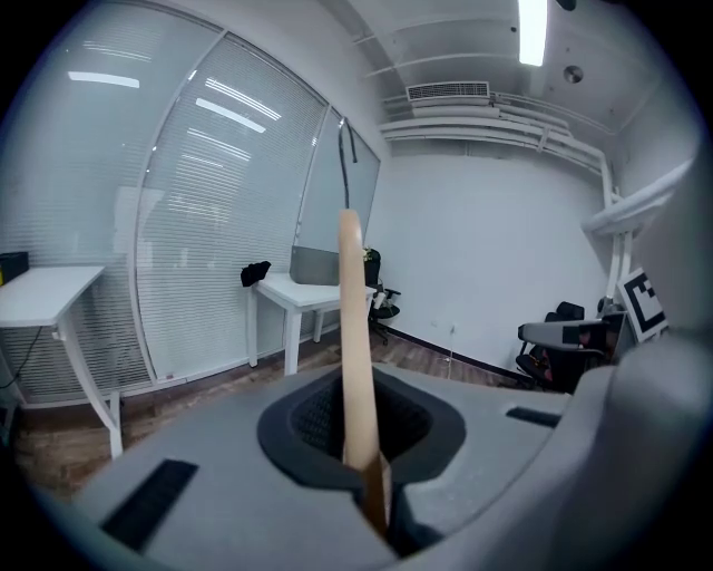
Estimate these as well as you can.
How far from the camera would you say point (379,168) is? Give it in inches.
~80.7 inches
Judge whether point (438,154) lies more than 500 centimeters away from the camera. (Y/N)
N
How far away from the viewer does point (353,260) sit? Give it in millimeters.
~99 millimeters
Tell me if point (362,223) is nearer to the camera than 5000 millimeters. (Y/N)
Y
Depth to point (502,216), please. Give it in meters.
~1.539 meters
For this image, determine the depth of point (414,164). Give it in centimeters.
~203.2 centimeters
